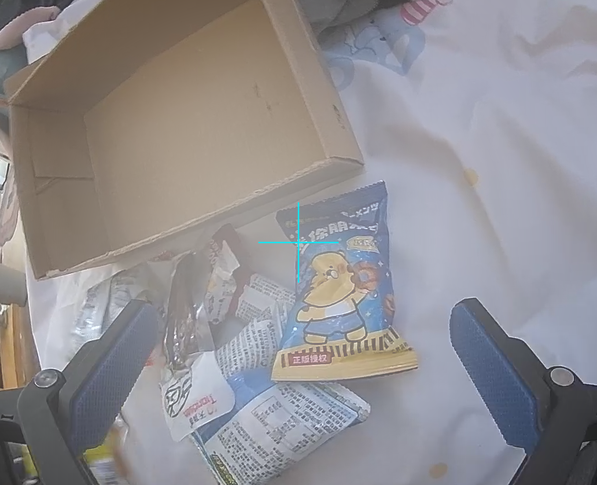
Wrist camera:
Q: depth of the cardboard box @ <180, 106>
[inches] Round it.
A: 11
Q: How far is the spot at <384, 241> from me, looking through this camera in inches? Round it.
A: 8
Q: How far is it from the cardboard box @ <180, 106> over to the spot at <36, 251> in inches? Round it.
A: 7
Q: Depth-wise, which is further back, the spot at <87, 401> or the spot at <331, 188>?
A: spot at <331, 188>
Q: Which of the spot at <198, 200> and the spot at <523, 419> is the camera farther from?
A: spot at <198, 200>
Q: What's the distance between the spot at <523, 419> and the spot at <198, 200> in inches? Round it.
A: 11
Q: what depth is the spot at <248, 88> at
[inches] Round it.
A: 10
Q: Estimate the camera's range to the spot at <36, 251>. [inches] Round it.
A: 10
